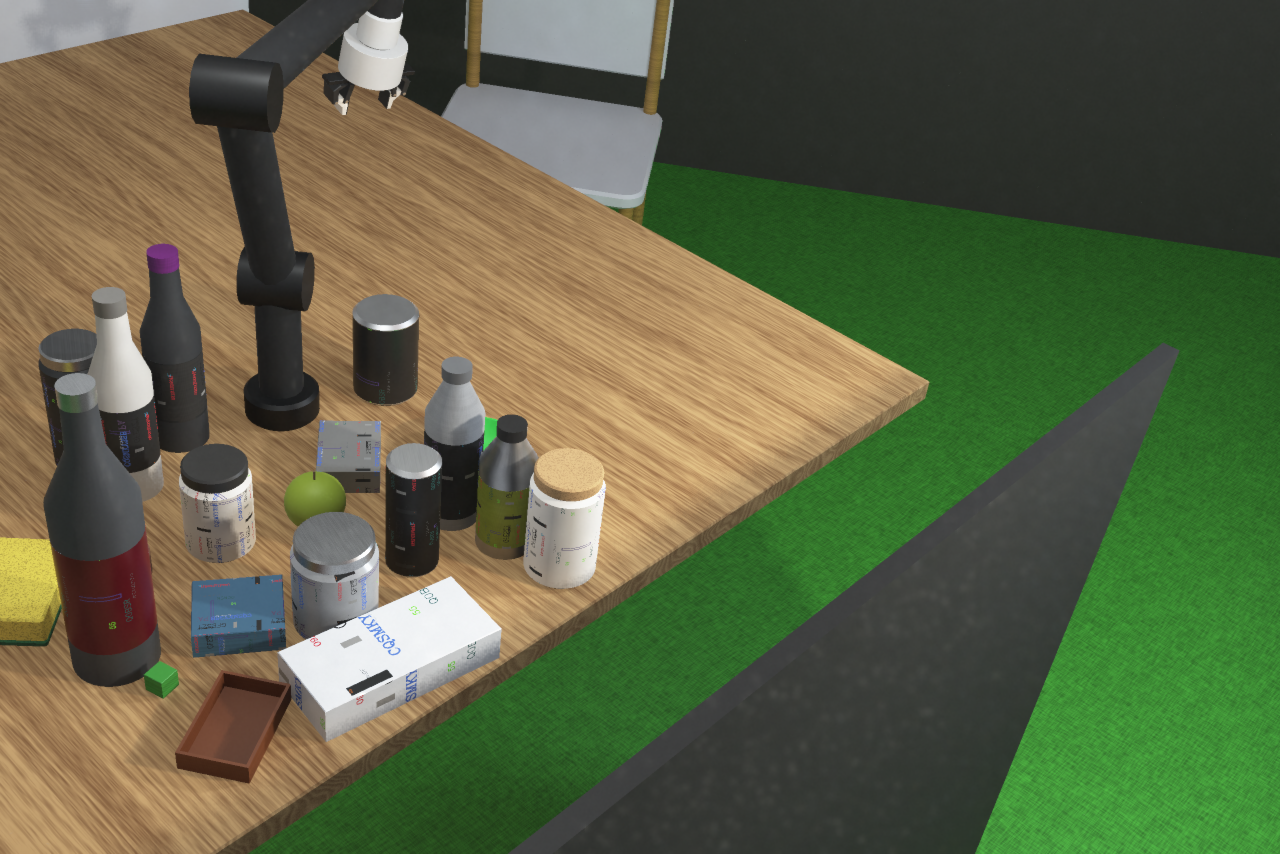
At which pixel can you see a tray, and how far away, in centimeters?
(234,727), 122.1 centimeters

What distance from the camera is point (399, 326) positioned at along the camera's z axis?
5.123 ft

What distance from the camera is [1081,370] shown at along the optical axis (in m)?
3.211

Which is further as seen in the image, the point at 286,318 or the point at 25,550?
the point at 286,318

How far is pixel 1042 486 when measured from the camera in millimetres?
1402

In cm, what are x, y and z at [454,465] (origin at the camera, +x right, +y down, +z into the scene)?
(-18.6, 3.9, 141.0)

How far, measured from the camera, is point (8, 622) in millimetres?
1253

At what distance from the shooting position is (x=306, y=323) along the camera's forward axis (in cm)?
173.9

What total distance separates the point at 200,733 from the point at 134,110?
1.265 metres

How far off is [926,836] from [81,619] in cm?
107.7

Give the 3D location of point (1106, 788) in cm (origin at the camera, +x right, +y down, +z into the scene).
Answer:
(73.4, 56.9, 221.6)

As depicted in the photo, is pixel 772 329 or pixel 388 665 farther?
pixel 772 329

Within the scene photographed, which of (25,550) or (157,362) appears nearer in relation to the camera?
(25,550)

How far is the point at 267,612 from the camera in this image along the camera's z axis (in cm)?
130.1

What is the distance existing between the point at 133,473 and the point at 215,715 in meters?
0.313

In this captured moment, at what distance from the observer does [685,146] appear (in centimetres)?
379.2

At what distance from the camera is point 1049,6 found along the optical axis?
3466 mm

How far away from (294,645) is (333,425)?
13.42 inches
